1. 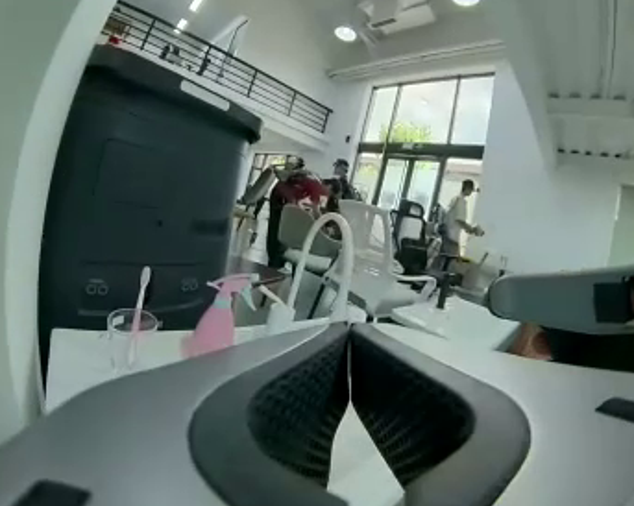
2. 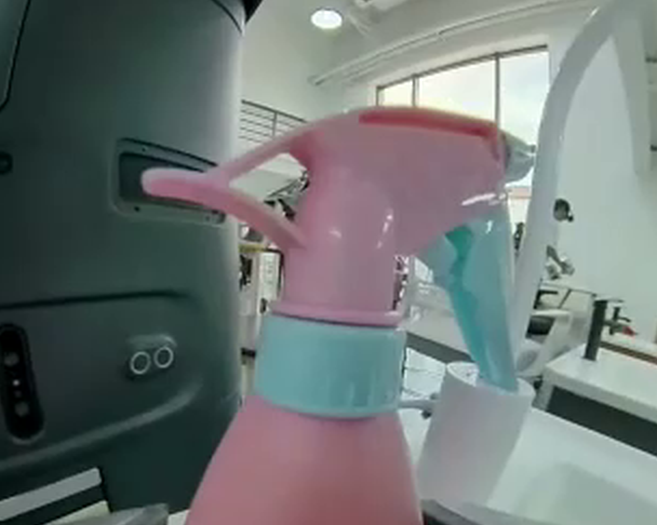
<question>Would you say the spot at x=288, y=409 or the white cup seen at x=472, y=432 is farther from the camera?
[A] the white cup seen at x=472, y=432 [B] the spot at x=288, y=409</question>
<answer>[A] the white cup seen at x=472, y=432</answer>
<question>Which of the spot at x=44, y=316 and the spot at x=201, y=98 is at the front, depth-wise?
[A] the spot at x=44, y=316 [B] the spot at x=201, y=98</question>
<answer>[A] the spot at x=44, y=316</answer>
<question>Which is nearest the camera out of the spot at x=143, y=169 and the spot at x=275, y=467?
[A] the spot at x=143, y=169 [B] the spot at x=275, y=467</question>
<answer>[B] the spot at x=275, y=467</answer>
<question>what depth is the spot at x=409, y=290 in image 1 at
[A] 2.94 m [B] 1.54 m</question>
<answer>[B] 1.54 m</answer>
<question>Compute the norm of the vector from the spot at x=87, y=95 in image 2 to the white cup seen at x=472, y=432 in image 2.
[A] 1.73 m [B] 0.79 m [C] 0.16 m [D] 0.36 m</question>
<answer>[D] 0.36 m</answer>
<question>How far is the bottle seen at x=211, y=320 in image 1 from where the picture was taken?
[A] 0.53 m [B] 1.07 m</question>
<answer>[A] 0.53 m</answer>
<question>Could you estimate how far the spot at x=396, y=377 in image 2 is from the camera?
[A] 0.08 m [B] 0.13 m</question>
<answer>[A] 0.08 m</answer>
